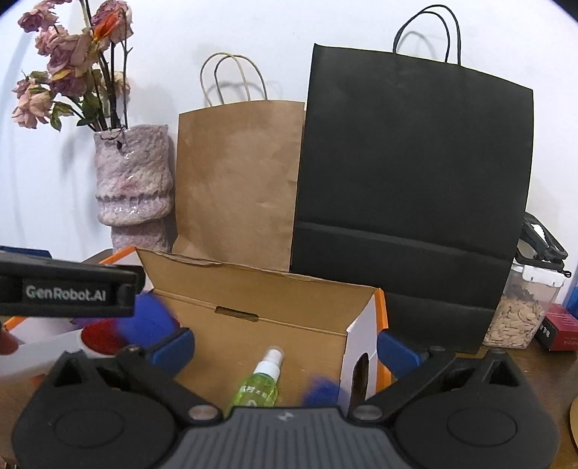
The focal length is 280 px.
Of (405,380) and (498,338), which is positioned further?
(498,338)

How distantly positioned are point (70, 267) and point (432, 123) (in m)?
0.300

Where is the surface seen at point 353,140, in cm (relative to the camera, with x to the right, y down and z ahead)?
(6.3, -9.5, 26.3)

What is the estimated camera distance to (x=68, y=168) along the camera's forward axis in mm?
535

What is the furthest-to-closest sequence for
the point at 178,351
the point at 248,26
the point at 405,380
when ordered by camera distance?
the point at 248,26 → the point at 178,351 → the point at 405,380

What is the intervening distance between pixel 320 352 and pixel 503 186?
26.5cm

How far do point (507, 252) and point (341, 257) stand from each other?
0.189 metres

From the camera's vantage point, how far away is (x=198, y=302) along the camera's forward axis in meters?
0.347

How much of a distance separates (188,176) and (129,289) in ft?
1.057

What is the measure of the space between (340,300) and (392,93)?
22.5 centimetres

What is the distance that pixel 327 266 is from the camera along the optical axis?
0.300 m

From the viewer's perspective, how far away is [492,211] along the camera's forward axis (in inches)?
9.13

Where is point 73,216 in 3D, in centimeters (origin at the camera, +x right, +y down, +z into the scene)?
(-56.3, -6.4, 57.4)

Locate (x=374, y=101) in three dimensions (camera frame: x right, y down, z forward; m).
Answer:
(0.085, -0.135, 0.248)

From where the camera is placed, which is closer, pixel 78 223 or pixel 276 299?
pixel 276 299

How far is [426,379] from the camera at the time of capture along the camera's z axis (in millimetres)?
65

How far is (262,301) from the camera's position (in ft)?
1.055

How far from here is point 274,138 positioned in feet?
1.078

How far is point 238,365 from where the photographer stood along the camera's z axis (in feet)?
0.833

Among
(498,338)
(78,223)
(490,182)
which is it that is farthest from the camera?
(78,223)

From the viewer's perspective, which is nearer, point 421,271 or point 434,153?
point 434,153

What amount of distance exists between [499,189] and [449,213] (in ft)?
0.211

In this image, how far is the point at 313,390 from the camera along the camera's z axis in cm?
22.8
